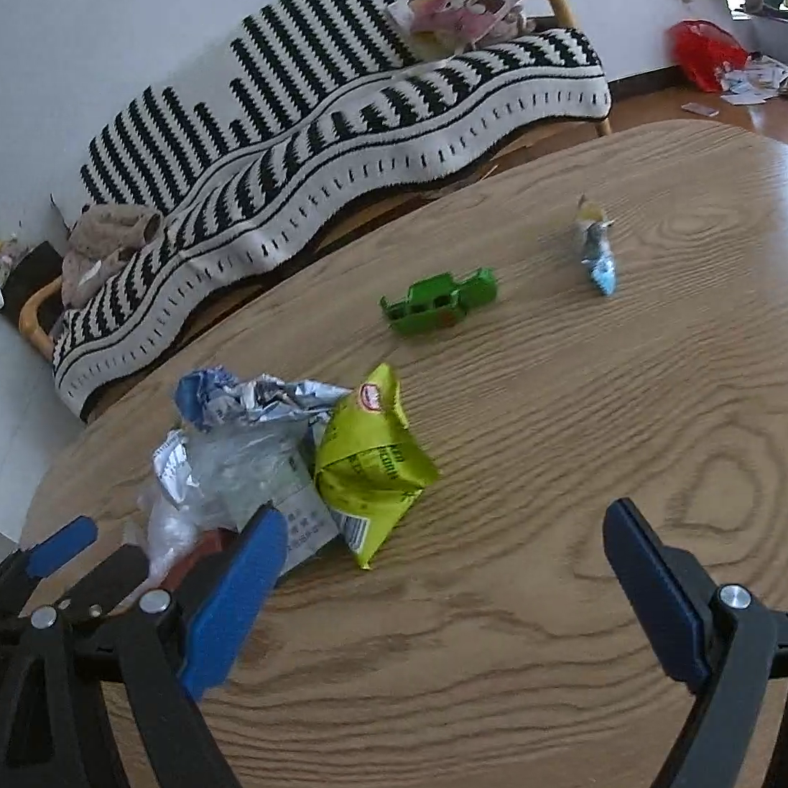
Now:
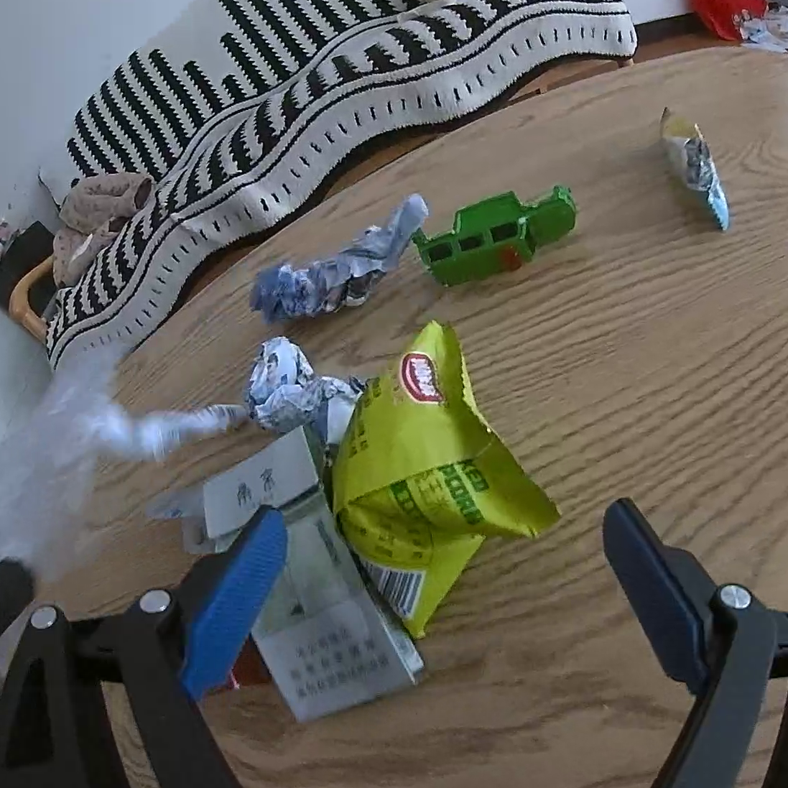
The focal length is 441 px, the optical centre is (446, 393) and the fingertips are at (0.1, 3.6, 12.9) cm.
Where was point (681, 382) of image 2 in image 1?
[550, 407]
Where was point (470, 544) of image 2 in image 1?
[400, 505]
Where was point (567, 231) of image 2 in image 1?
[493, 299]
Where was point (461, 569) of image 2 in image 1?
[393, 523]
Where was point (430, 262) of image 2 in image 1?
[391, 321]
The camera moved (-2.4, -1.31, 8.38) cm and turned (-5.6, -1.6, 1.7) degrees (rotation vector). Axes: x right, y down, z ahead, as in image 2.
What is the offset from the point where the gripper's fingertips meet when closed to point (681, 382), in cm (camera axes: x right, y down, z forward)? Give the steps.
Match in image 1: (550, 407)
Lens distortion: too large to triangulate
Depth by eye ≈ 14.6 cm
Right of the camera ≈ 8.6 cm
Down from the camera ≈ -0.4 cm
Offset = (right, down, depth) - fingertips = (8.6, -0.4, 14.6) - (0.1, 3.6, 12.9) = (8.5, -4.0, 1.7) cm
Is that point where the fingertips would close? no
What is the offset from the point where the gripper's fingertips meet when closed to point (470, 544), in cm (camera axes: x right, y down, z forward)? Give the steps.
Match in image 1: (400, 505)
Lens distortion: small
Without the rotation = (400, 505) rotated by (5.6, 1.6, -1.7) degrees = (416, 461)
Parallax in y = 461 - 544 = -83 px
Pixels from centre = 461 - 393 = 68 px
Depth = (focal length · move down - pixels from centre · move ahead) / parallax = (441 · (-1.31) - 68 · 8.38) / (-83) = (-577.71 - 569.84) / (-83) = -1147.55 / (-83) = 13.8 cm
Right of the camera ≈ 0.8 cm
Down from the camera ≈ 5.0 cm
Offset = (right, down, depth) - fingertips = (0.8, 5.0, 13.8) - (0.1, 3.6, 12.9) = (0.7, 1.4, 0.9) cm
Is that point where the fingertips would close? maybe
